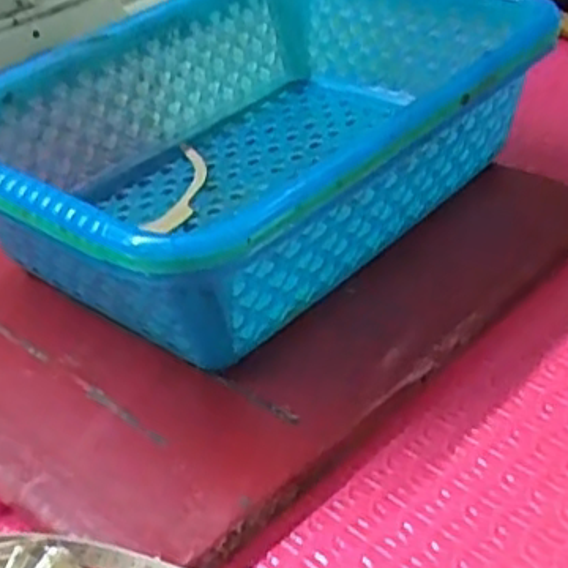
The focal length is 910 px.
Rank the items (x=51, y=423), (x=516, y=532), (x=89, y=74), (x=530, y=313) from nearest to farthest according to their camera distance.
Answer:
(x=516, y=532), (x=51, y=423), (x=530, y=313), (x=89, y=74)

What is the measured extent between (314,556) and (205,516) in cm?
5.3

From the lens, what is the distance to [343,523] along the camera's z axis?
42.9 cm

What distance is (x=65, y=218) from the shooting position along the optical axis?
1.440 ft

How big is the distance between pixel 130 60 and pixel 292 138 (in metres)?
0.133

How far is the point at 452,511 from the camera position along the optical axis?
426 mm

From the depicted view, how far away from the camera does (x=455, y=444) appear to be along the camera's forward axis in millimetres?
462

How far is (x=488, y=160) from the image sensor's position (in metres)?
0.614

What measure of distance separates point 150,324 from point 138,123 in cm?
22.7

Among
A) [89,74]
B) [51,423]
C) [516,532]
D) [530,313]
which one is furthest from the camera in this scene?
[89,74]

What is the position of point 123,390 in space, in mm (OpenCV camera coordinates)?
(-86, 57, 492)

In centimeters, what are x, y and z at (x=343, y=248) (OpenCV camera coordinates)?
(3.4, -2.0, 51.9)

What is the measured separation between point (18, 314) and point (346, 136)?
27.4 cm

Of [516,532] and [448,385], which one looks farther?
[448,385]

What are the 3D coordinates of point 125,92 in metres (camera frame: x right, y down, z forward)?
(-0.115, -0.139, 0.658)

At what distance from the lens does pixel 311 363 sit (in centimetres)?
50.1

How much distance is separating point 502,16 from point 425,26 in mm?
67

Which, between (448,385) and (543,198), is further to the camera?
(543,198)

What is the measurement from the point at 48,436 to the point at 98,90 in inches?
10.70

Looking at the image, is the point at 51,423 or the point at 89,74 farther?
the point at 89,74

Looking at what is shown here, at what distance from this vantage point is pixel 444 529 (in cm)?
41.8

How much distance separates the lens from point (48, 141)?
61.9cm

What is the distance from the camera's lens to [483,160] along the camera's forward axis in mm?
610
